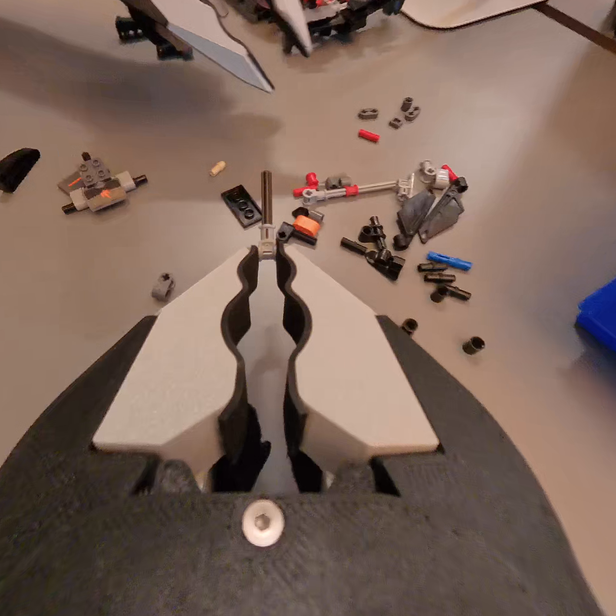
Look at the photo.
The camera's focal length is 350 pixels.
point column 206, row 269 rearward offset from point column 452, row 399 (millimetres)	122
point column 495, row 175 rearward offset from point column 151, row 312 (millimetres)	67
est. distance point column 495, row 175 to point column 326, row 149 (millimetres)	117
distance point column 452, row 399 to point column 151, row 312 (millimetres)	159
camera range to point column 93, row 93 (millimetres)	259
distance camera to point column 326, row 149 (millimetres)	251
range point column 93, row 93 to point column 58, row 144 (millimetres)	64
